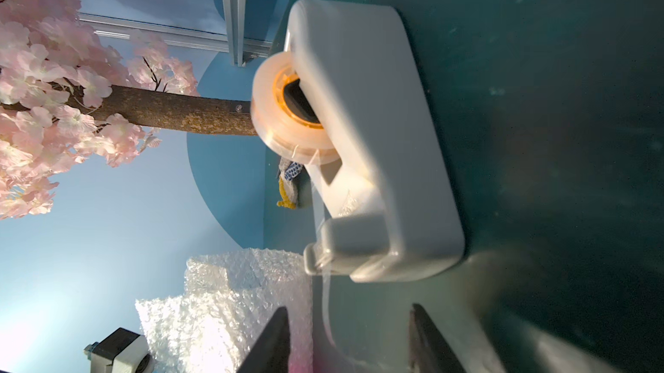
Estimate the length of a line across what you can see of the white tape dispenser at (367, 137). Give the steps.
True size ≈ 5.8 cm
Opposite edges: (291, 160), (432, 118)
Size in the image = √((432 - 291)² + (160 - 118)²) = 147 px
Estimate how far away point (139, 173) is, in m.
0.751
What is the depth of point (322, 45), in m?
0.113
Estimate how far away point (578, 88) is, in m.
0.066
